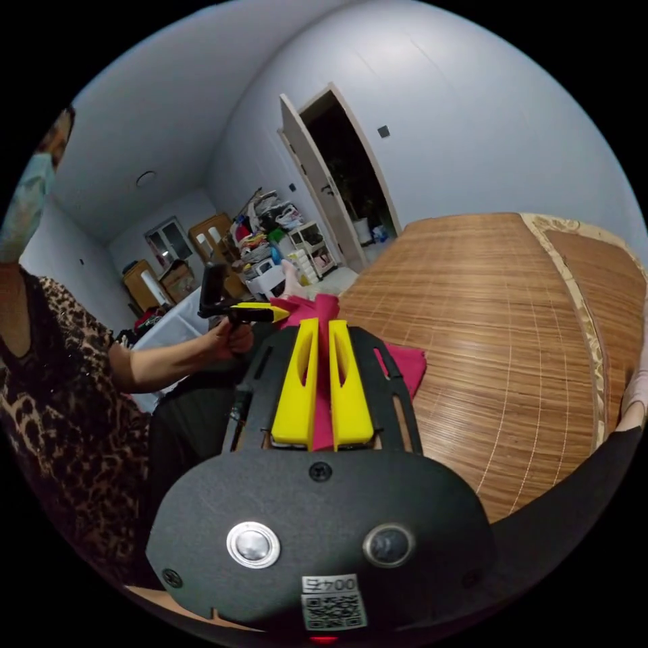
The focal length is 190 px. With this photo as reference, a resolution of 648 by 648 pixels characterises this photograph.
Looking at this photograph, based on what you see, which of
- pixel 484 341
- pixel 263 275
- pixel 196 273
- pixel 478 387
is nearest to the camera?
pixel 478 387

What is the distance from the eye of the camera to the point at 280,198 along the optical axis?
2.850m

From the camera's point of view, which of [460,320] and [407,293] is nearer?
[460,320]

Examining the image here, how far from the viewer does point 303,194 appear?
2567 millimetres

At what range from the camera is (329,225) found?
273.5 cm

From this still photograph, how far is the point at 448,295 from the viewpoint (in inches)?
21.62

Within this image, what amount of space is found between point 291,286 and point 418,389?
920 mm

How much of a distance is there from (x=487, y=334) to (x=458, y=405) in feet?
0.717

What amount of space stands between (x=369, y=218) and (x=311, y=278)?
79.19 inches

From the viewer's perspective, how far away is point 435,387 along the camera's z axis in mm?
356

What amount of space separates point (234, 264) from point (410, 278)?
421.1cm

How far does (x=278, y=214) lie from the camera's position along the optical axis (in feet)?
8.787

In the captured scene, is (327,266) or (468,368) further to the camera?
(327,266)

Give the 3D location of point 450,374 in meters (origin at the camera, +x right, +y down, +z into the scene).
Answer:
(0.288, 0.103, 0.359)

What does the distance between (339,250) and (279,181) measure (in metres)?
1.640

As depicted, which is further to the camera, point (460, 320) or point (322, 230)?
point (322, 230)

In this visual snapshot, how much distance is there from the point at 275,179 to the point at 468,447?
151.79 inches

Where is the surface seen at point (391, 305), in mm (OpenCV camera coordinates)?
(249, -81, 644)

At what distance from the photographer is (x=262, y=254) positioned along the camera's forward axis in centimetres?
274.6

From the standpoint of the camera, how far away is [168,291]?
11.677 feet

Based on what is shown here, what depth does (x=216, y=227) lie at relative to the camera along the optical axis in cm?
416.8

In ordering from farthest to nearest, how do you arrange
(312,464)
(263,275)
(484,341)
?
(263,275) > (484,341) > (312,464)

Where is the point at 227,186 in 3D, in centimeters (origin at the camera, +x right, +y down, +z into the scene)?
(-230.7, -342.7, 346.2)
